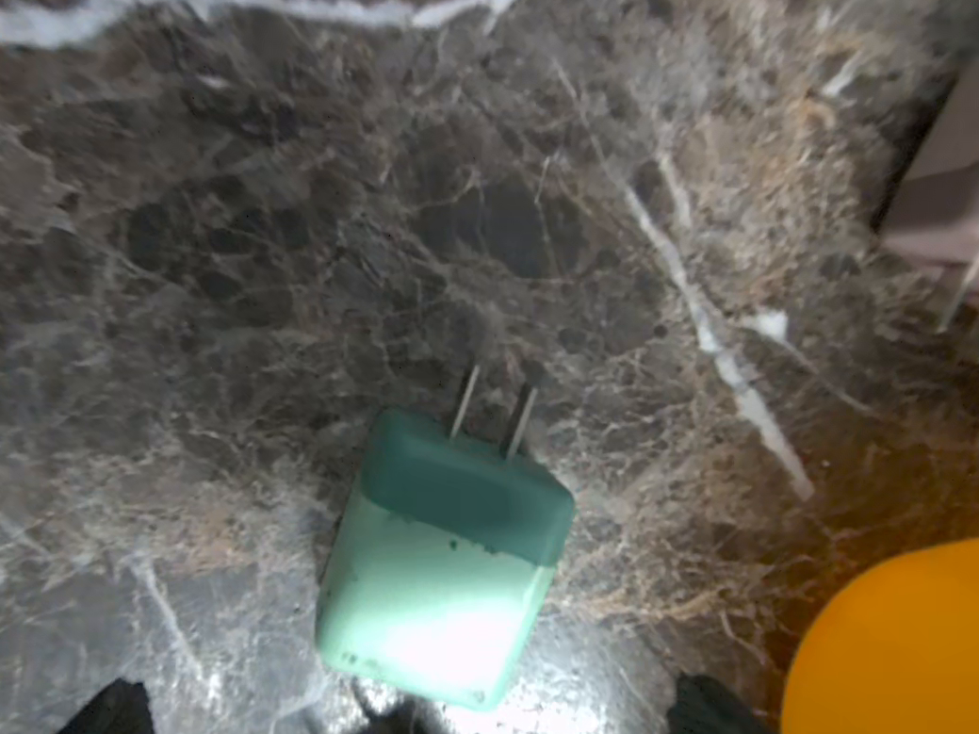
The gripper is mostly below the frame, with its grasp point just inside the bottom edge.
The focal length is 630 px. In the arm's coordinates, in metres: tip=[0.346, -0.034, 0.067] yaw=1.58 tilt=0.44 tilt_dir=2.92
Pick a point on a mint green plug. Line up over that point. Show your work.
Mint green plug: pixel (457, 517)
Where the gripper would land: (392, 632)
Gap right in the image ~ 0.012 m
Gap up in the image ~ 0.020 m
Image right, in the arm's axes = (cos(yaw), sin(yaw)) = (cos(1.58), sin(1.58)) = (-0.009, 1.000)
Image up, in the arm's axes = (-sin(yaw), cos(yaw)) = (-1.000, -0.009)
Move = gap right * image right + gap up * image up = 0.012 * (-0.009, 1.000) + 0.020 * (-1.000, -0.009) = (-0.020, 0.012) m
Goal = tip + move = (0.346, -0.034) + (-0.020, 0.012) = (0.326, -0.022) m
Length of the move = sqrt((-0.020)**2 + 0.012**2) = 0.023 m
Lined up already (within 0.02 m)? 0.023 >= 0.02, so no
